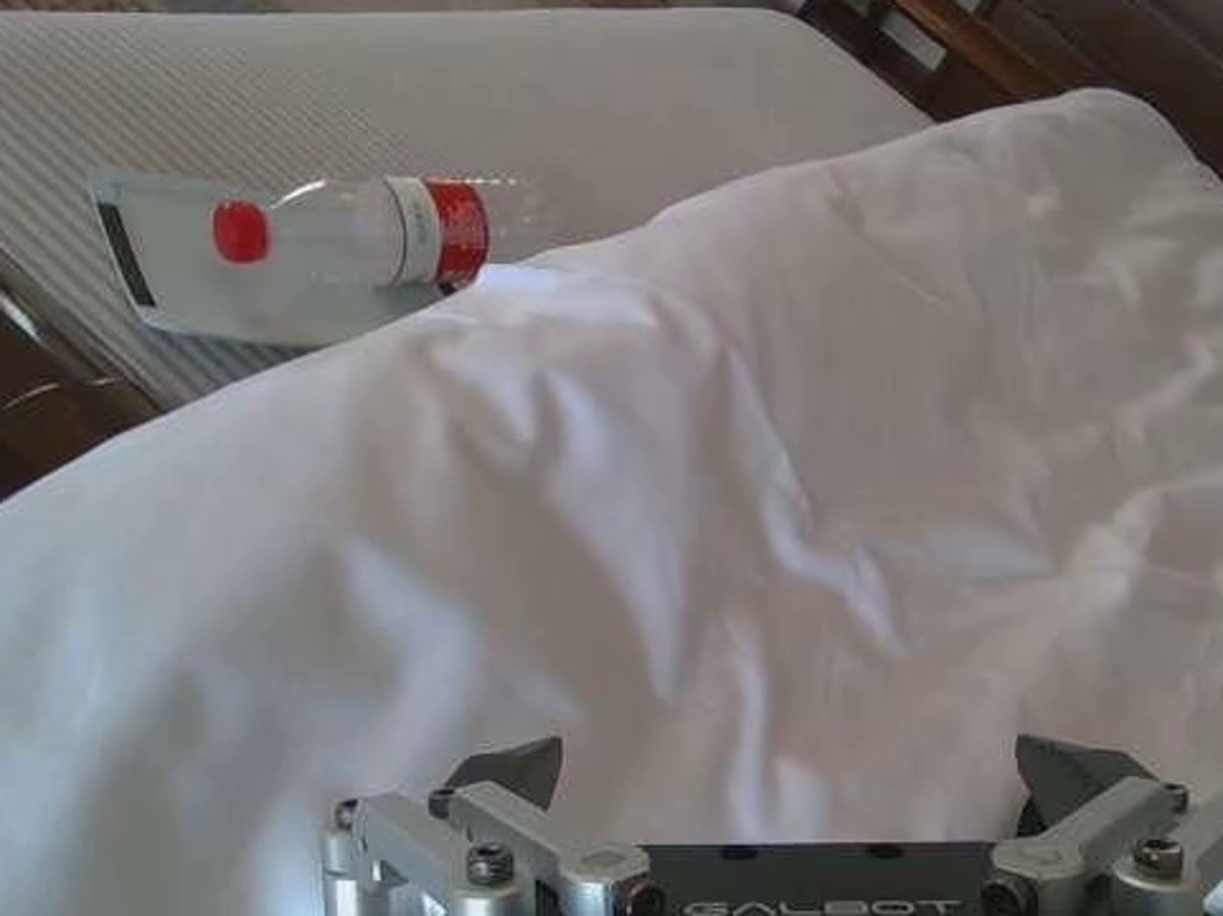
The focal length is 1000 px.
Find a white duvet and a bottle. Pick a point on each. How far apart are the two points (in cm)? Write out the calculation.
White duvet: pixel (962, 437), depth ~ 49.9 cm
Bottle: pixel (381, 229), depth ~ 57.6 cm
Offset across the image ~ 34.3 cm
Depth offset = 57.6 - 49.9 = 7.7 cm
Total distance = sqrt(offset across the image**2 + depth offset**2) = sqrt(34.3**2 + 7.7**2) = 35.2 cm
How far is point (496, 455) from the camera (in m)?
0.288
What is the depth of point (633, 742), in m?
0.284
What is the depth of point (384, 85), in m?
0.791
